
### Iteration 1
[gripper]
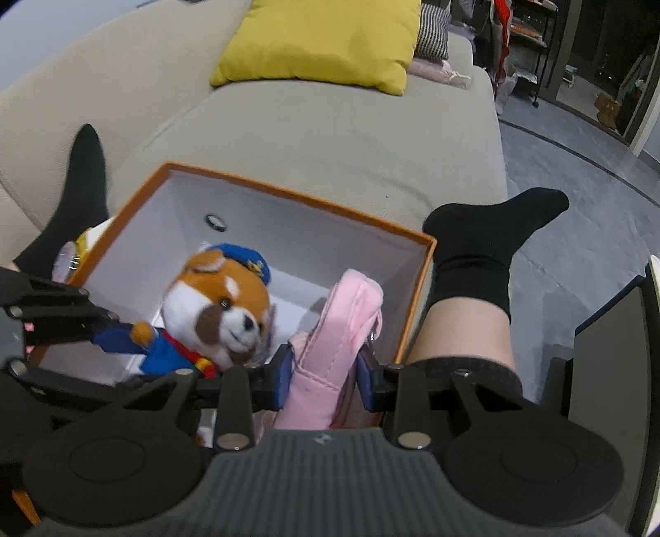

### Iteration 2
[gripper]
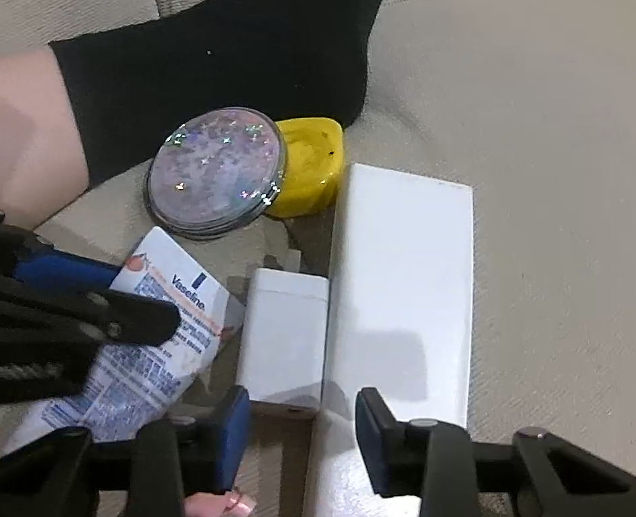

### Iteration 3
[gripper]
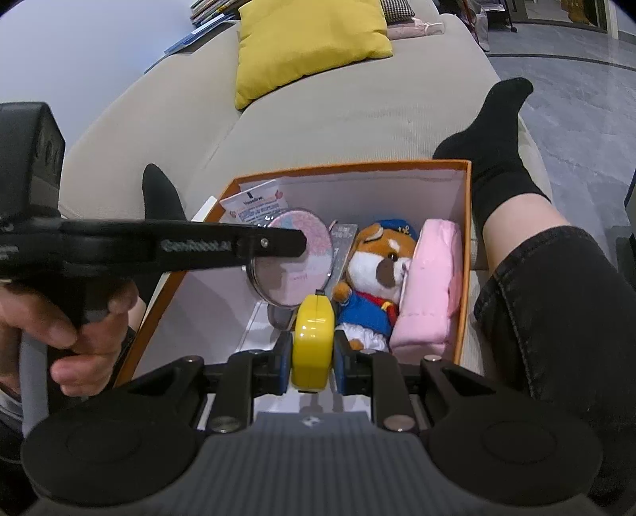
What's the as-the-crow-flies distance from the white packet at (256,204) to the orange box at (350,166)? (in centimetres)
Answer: around 10.1cm
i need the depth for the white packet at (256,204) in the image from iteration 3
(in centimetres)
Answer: around 27.5cm
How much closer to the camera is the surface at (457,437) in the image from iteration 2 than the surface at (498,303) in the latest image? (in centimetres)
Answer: 8.3cm
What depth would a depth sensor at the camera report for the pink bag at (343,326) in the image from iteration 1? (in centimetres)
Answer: around 12.9cm
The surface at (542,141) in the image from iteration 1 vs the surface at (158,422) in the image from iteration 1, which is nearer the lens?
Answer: the surface at (158,422) in the image from iteration 1
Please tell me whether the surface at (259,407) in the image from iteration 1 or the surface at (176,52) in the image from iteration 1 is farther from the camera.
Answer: the surface at (176,52) in the image from iteration 1
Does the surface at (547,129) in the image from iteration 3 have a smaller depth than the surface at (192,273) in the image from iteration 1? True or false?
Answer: false
